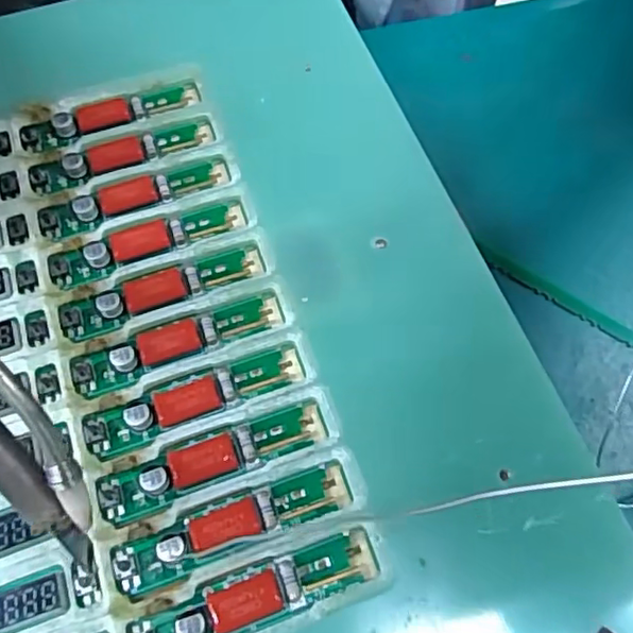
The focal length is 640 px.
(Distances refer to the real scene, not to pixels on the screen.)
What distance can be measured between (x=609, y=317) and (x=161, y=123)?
15.8 centimetres

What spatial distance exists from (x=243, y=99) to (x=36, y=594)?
151 mm

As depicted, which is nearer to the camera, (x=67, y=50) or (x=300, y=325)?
(x=300, y=325)

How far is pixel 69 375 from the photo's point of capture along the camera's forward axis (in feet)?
0.543

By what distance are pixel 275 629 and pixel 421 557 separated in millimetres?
36

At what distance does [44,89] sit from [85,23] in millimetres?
30

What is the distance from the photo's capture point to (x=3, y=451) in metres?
0.123

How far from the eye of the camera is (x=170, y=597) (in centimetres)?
14.2

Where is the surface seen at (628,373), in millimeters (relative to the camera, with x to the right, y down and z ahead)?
(100, 18, 205)

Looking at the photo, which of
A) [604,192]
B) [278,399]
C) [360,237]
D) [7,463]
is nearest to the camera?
[7,463]

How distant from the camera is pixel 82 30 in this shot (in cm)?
23.9

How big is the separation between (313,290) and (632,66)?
16.8 cm

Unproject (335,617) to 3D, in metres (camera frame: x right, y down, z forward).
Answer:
(0.004, 0.066, 0.140)

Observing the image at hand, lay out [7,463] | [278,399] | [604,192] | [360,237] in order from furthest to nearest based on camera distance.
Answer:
1. [604,192]
2. [360,237]
3. [278,399]
4. [7,463]

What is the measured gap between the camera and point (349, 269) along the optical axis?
178mm

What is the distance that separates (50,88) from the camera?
23.7 cm

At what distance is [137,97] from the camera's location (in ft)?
0.680

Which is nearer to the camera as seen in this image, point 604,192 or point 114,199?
point 114,199

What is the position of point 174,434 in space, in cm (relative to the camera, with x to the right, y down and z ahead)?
(-3.5, 3.0, 15.8)

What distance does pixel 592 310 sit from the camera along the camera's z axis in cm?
21.1

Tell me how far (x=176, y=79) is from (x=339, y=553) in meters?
0.156

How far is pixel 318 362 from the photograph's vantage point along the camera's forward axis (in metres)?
0.165

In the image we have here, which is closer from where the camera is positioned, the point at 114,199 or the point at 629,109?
the point at 114,199
